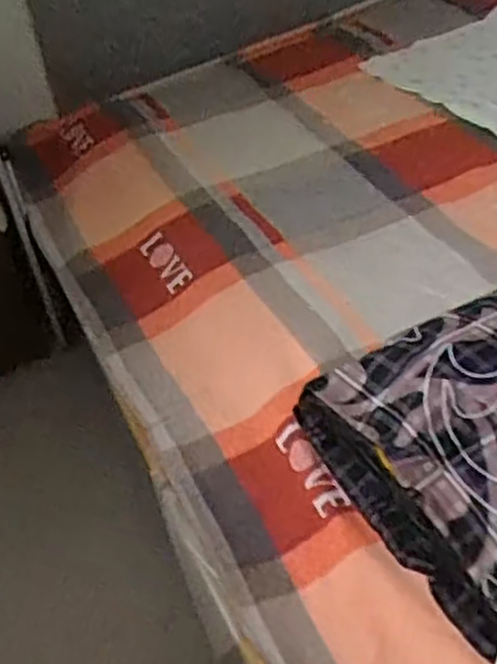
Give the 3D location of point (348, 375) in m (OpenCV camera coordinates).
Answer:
(0.136, 0.060, 1.054)

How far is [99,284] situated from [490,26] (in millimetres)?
1210

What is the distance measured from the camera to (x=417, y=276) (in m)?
1.346

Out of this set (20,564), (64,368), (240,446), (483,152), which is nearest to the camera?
(240,446)

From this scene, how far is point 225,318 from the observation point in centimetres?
139.7

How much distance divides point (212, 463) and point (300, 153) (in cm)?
73.1

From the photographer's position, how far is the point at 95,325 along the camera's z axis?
1421mm

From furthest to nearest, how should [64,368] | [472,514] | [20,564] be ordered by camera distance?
[64,368] > [20,564] > [472,514]

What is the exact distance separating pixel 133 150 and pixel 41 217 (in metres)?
0.255

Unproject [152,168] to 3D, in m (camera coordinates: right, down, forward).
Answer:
(-0.204, -0.346, 1.635)

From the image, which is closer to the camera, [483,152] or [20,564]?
[20,564]

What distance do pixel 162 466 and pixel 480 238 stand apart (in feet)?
2.344

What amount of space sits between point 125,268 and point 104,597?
2.003 ft

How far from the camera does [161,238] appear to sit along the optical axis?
4.924 ft

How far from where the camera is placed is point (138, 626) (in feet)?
4.433

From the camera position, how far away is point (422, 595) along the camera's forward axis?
0.948 meters

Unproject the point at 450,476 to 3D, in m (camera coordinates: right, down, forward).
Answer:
(0.234, 0.168, 0.901)

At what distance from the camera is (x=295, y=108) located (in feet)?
5.397

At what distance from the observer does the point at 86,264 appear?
59.59 inches

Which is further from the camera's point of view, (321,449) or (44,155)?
(44,155)

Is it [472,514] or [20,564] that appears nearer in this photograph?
[472,514]

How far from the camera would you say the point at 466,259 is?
137.6cm

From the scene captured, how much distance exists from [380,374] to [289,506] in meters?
0.234
